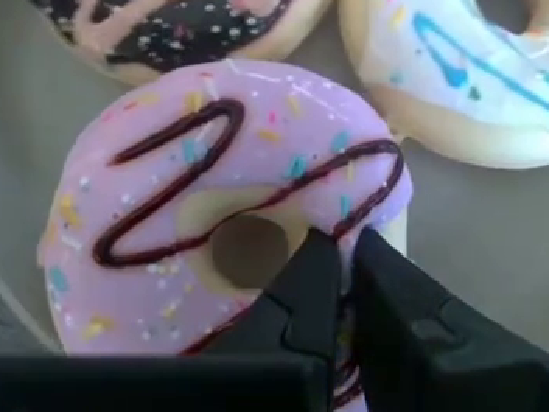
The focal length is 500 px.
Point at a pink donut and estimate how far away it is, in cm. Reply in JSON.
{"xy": [243, 137], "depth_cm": 9.8}
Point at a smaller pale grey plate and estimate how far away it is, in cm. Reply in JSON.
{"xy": [546, 243], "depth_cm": 13.3}
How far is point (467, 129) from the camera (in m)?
0.114
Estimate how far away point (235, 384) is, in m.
0.034
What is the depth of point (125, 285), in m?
0.096
